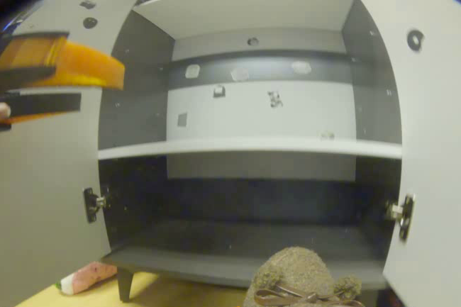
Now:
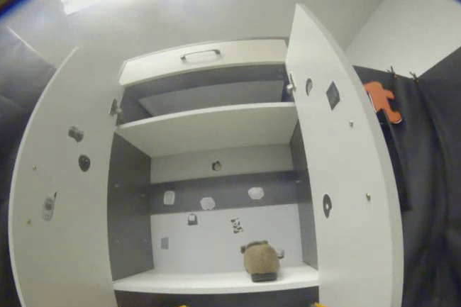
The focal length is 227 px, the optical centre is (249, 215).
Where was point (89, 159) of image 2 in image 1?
[96, 21]
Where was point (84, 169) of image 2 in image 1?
[88, 26]
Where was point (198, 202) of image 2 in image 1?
[228, 74]
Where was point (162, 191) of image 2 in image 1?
[185, 66]
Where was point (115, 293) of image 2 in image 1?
[99, 164]
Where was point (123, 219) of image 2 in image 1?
[129, 86]
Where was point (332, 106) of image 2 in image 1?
out of view
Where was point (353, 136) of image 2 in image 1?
out of view
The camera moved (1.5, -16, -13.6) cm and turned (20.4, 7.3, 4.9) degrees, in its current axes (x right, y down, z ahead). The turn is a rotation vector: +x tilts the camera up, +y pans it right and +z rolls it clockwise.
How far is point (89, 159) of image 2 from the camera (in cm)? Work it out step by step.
Match in image 1: (96, 21)
Lens distortion: too large to triangulate
Estimated depth ≈ 38.6 cm
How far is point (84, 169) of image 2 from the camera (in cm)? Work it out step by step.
Match in image 1: (88, 26)
Lens distortion: too large to triangulate
Estimated depth ≈ 36.8 cm
